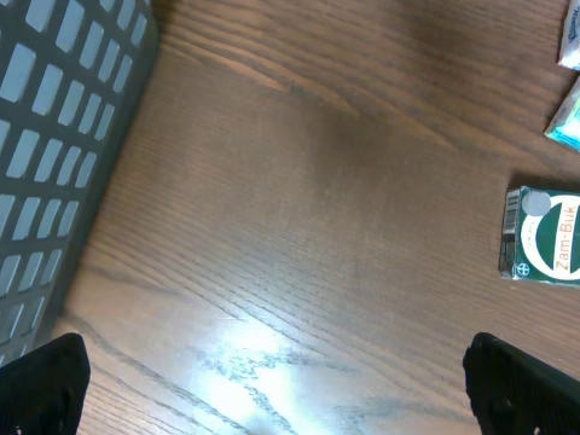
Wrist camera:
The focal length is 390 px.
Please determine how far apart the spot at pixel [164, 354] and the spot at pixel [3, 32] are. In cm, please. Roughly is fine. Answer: 24cm
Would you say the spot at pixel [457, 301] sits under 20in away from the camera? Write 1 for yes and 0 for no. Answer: 1
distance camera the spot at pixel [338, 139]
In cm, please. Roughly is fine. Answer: 31cm
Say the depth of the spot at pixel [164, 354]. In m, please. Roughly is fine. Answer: 0.31m
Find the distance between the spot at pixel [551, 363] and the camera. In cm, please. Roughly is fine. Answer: 28cm
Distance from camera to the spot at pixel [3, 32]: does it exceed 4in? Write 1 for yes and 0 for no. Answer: 1
